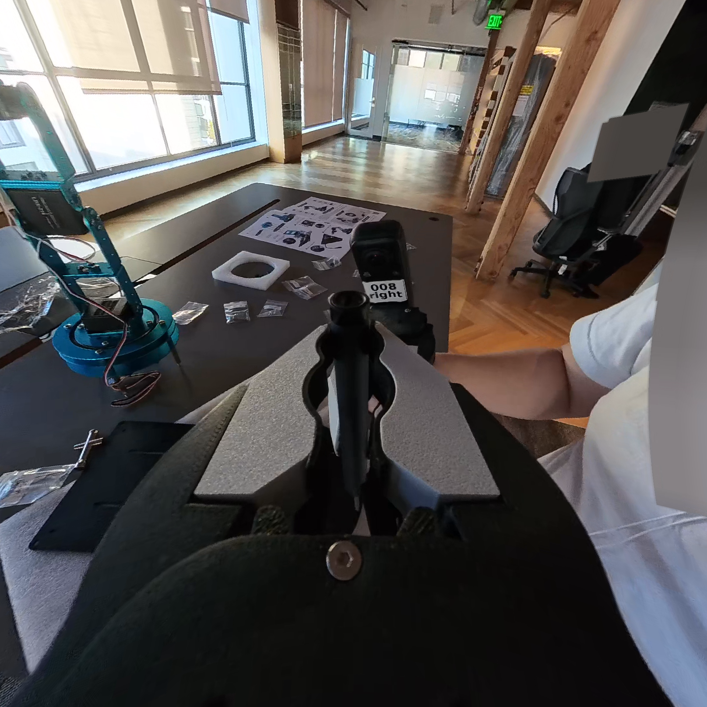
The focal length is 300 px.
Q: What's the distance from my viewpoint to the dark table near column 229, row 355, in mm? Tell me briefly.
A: Estimated at 445 millimetres.
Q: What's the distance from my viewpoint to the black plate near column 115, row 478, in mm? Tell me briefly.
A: Estimated at 295 millimetres.
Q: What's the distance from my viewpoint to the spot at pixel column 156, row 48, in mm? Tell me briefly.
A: Estimated at 3610 millimetres.
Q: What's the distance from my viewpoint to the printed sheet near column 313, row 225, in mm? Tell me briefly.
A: Estimated at 823 millimetres.
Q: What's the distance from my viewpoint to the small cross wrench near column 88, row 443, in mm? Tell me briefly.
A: Estimated at 317 millimetres.
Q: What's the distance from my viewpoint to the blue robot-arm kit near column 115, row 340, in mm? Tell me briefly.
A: Estimated at 343 millimetres.
